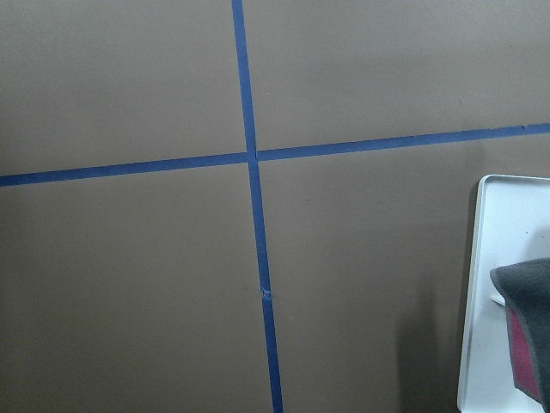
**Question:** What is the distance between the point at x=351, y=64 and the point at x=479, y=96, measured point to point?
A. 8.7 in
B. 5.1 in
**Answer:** B

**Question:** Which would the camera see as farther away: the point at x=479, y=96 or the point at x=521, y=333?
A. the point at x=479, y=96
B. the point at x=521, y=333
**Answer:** A

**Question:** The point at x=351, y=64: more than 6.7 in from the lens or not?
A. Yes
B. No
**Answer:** A

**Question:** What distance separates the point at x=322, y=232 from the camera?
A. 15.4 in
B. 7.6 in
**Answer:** A

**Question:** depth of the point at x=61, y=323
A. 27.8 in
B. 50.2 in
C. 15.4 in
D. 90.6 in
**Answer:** C

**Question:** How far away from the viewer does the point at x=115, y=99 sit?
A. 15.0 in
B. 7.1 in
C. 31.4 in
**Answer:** A

